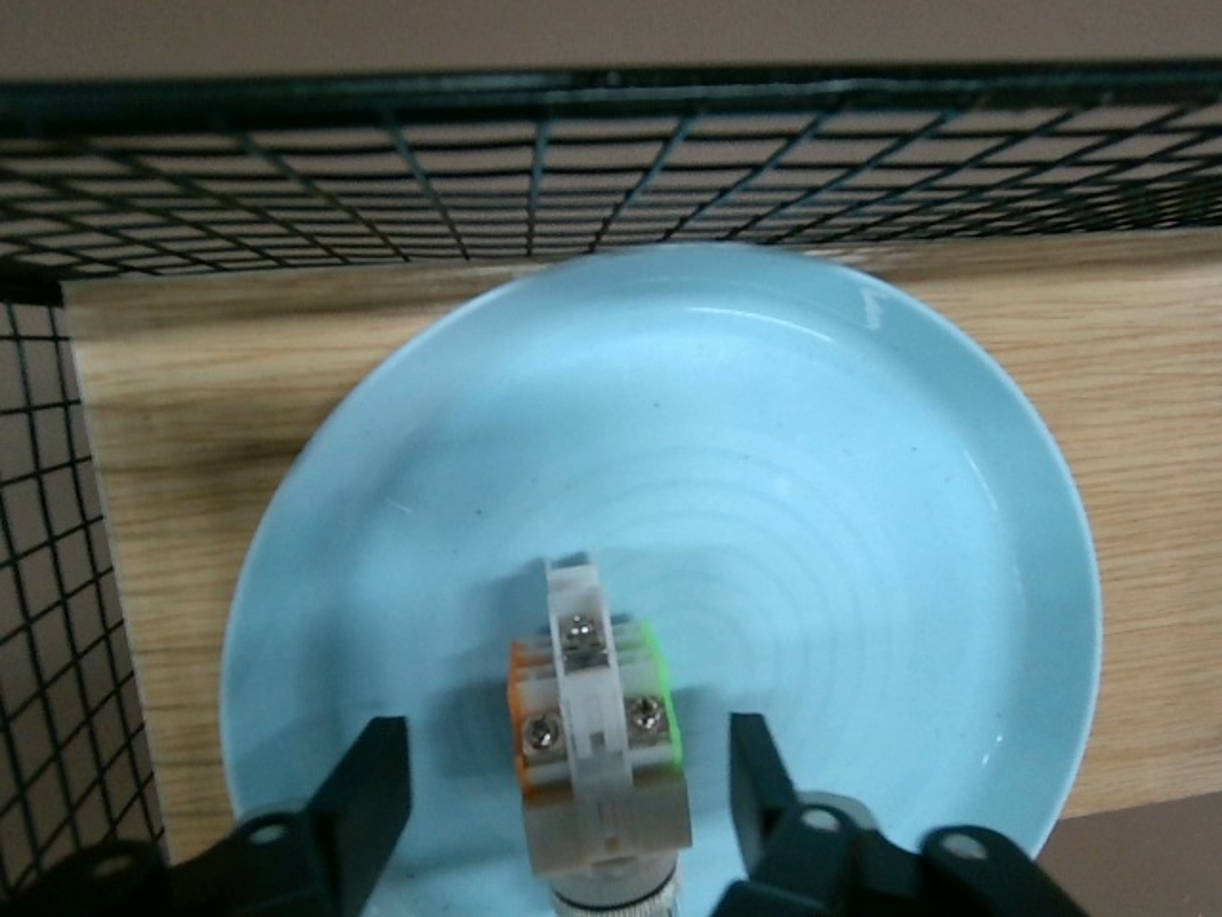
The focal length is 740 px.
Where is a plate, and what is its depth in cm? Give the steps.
Location: (804, 478)
Edge pixels: (241, 579), (1096, 579)
Size in pixels = 1096 - 241 = 855 px
Real size: about 17.9 cm
Distance from the camera = focal length * real size / size in pixels = 740 * 17.9 / 855 = 15.5 cm
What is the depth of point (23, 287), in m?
0.14
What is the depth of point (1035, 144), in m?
0.09
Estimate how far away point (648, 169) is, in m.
0.09
